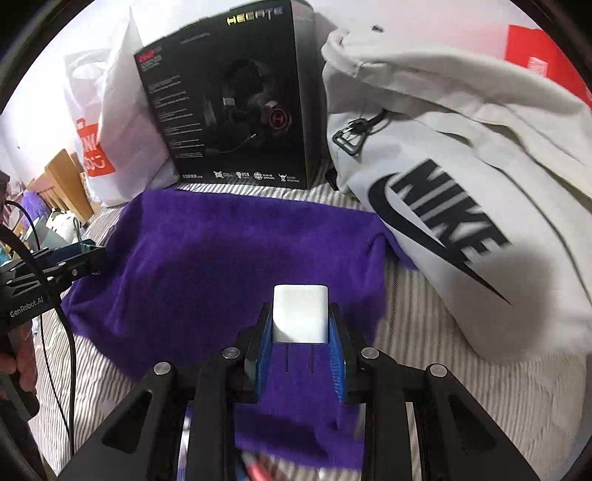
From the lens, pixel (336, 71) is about 135 mm away.
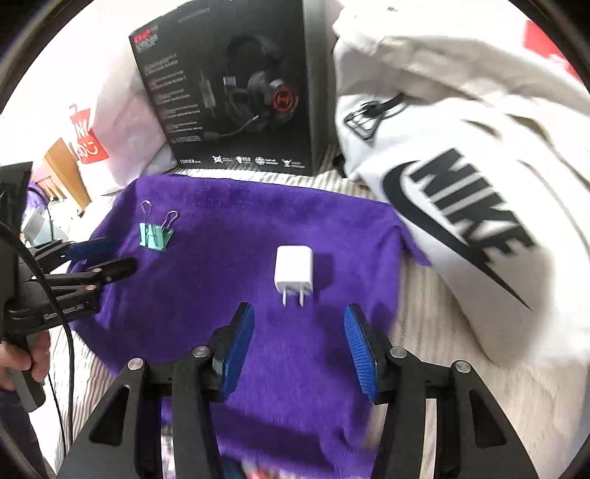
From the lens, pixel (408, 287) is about 177 mm away.
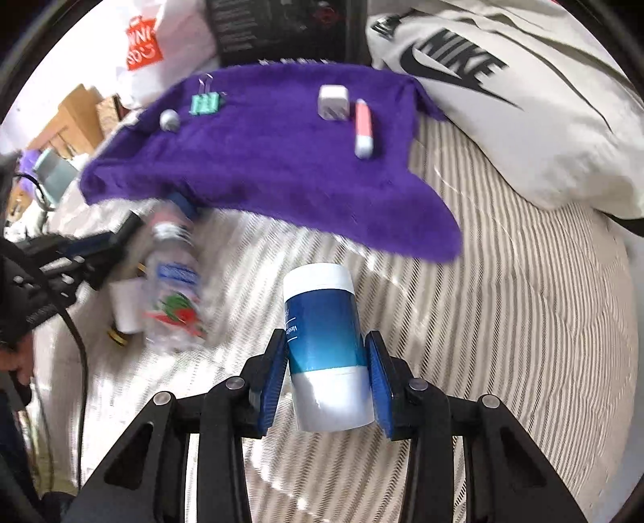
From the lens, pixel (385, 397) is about 71 mm away.
